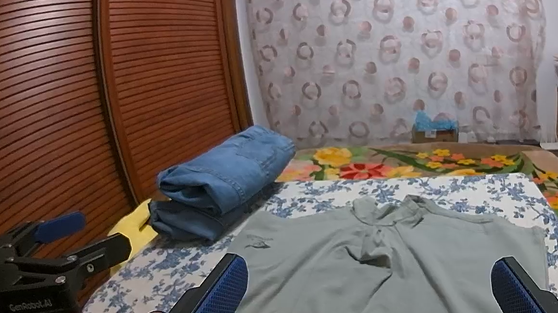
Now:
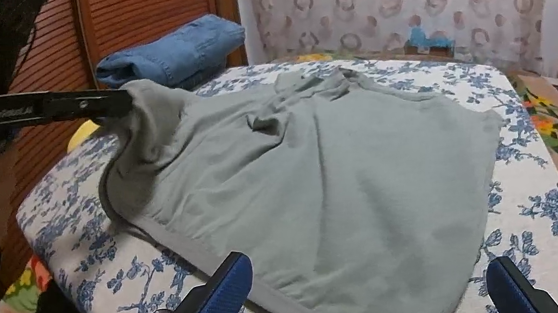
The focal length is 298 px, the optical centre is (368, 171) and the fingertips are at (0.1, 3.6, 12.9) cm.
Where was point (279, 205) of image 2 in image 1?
out of view
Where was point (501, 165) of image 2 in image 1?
[552, 270]
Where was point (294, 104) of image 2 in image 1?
[384, 235]
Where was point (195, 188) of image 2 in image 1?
out of view
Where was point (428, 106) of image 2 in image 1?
[490, 229]
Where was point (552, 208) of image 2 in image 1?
out of view
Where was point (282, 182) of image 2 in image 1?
[413, 309]
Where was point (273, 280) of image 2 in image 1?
out of view
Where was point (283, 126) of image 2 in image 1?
[391, 259]
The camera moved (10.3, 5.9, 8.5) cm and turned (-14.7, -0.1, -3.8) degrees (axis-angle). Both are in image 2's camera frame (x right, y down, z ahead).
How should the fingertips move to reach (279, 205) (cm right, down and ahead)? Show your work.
Same point in image 1: out of view, so can't triangulate
Depth ~ 19.7 cm
Right of the camera ~ -6.1 cm
Down from the camera ~ 2.4 cm
From the fingertips = (right, down, depth) - fingertips = (-6.1, 2.4, 19.7) - (0.1, 3.6, 12.9) = (-6.2, -1.2, 6.8) cm
Between the fingers? no
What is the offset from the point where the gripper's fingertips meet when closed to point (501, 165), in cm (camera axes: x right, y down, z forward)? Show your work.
Same point in image 1: (552, 270)
Lens distortion: too large to triangulate
Depth ~ 22.2 cm
Right of the camera ~ 10.7 cm
Down from the camera ~ -0.5 cm
From the fingertips = (right, down, depth) - fingertips = (10.7, -0.5, 22.2) - (0.1, 3.6, 12.9) = (10.6, -4.1, 9.3) cm
Between the fingers? no
